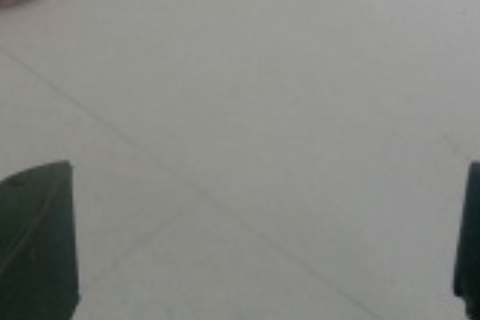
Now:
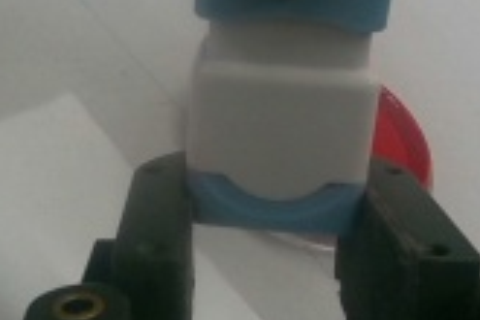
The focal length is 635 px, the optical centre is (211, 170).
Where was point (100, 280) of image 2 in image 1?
on the gripper
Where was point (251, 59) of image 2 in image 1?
out of view
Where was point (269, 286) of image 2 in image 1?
out of view
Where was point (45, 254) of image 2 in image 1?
out of view
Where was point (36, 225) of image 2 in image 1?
out of view
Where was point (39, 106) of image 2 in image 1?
out of view
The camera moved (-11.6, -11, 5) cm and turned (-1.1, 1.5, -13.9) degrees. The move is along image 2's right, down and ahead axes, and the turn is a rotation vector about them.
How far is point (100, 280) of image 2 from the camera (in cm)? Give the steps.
Same point in image 1: it moves with the camera, so can't triangulate
Depth ≈ 7.3 cm
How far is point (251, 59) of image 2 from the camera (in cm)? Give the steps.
Same point in image 1: out of view, so can't triangulate
Depth ≈ 7.1 cm
